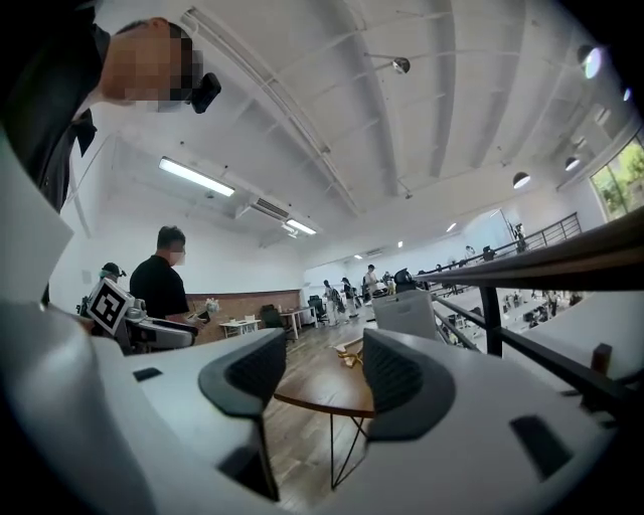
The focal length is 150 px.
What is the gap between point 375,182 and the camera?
3.723 metres

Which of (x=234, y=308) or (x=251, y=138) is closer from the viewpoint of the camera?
(x=251, y=138)

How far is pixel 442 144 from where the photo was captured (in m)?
2.544

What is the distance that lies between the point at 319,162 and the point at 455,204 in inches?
156.49

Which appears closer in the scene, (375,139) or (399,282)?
(399,282)

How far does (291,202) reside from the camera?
3.685 m

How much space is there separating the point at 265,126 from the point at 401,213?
413.9 cm

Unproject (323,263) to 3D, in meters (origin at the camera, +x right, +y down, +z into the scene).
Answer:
(0.057, 0.304, 5.350)

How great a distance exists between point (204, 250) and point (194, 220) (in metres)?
0.728

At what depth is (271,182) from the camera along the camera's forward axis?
290.8 cm

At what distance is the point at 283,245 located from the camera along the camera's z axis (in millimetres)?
5257

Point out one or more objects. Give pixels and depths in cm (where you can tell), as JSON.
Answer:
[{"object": "container", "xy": [407, 312], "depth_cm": 52.1}, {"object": "hangers", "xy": [350, 355]}]

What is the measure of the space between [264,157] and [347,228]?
3410 mm

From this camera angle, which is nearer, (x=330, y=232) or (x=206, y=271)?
(x=206, y=271)

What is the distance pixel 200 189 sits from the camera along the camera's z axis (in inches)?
90.88

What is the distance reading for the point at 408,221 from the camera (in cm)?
412.2

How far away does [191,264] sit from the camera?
2.569 metres

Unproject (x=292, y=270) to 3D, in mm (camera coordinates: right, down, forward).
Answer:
(-1049, 555, 5302)
